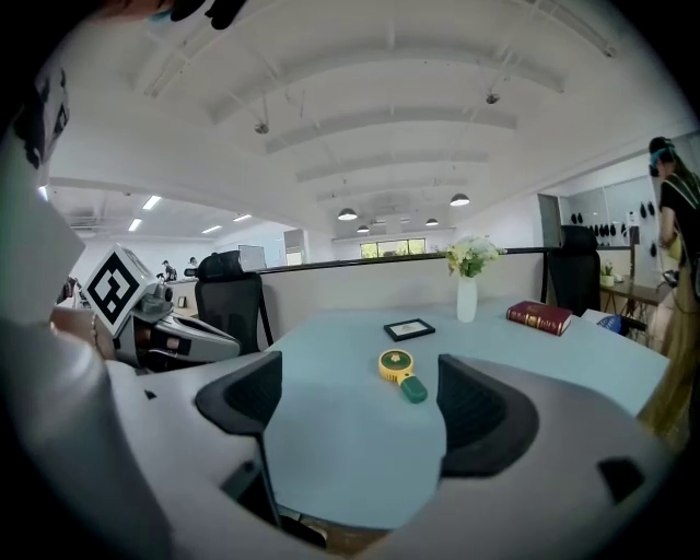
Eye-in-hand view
Is it the case that the surface at (394, 158) is closer to the camera than the fan at (401, 372)?
Answer: Nope.
Check which of the surface at (388, 246) and the surface at (325, 124) is farther from the camera.
Answer: The surface at (388, 246).
depth from camera for the surface at (407, 205)
Round it. Write numbers in words.
Answer: Five hundred sixty-three centimetres.
Which is the more distant of the surface at (253, 318) and the surface at (292, 146)?
Answer: The surface at (292, 146).
How long would a straight line from the surface at (278, 378) to the fan at (401, 372) be? Round it. Write numbers in words.
Answer: Thirty-one centimetres.
At what distance from the camera does the surface at (278, 378) appear? Round it. Write numbers in words.
Answer: Eight centimetres.
From the surface at (388, 246), how far is the surface at (325, 124)? Round it. Write numbers in words.
Answer: Four hundred forty-nine centimetres.
